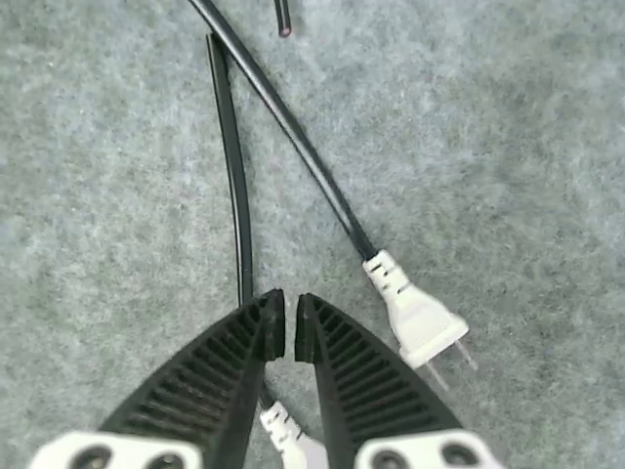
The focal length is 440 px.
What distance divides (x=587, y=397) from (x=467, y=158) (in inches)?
4.09

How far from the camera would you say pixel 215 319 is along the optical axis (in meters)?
0.155

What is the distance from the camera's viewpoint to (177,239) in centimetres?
15.1

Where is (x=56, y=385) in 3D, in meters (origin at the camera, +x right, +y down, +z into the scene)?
(-0.087, 0.053, 0.153)

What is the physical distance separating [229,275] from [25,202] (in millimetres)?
71

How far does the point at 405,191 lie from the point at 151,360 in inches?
4.19

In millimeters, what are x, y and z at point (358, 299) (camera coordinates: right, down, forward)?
(18, 25, 159)

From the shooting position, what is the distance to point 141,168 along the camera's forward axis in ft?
0.483

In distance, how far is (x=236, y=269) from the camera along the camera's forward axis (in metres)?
0.152

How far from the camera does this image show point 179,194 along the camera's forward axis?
14.9 cm

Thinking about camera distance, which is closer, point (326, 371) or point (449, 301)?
point (326, 371)

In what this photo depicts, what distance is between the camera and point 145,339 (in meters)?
0.154

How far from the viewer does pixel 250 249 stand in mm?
150

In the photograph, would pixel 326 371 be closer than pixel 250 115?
Yes

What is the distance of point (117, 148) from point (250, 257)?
56mm

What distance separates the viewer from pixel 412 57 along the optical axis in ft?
0.492

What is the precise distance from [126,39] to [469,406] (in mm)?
176

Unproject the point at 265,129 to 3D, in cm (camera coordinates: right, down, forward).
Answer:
(-1.5, -3.4, 14.9)

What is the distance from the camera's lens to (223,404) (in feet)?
0.287

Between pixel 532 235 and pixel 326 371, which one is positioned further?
pixel 532 235
